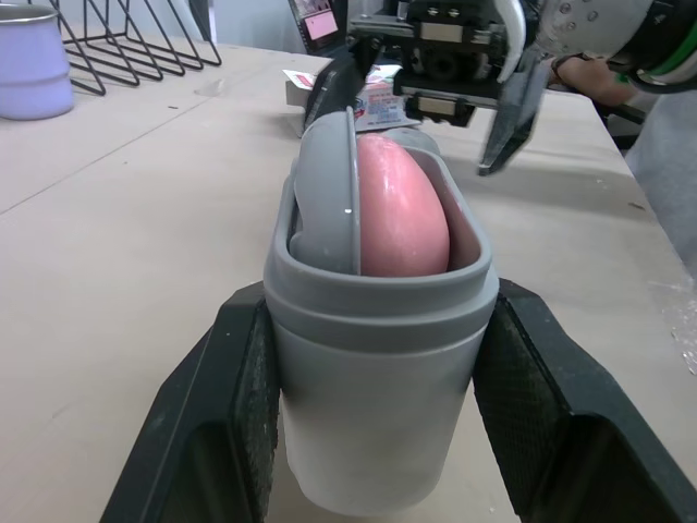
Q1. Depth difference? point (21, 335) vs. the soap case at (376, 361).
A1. 105 mm.

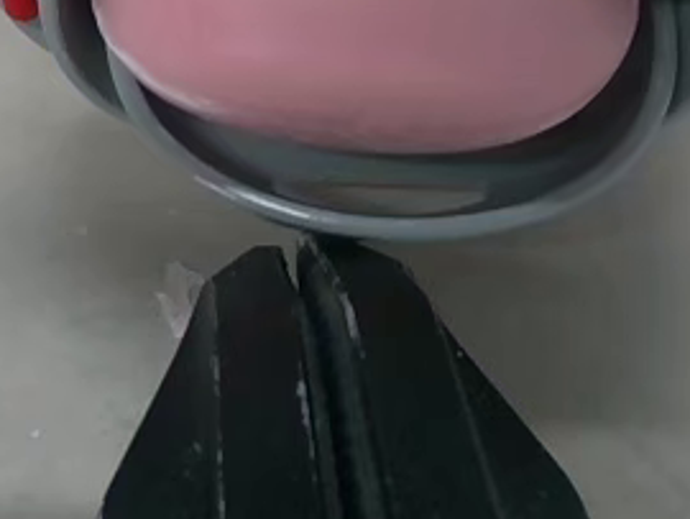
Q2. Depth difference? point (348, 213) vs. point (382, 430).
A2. 21 mm.

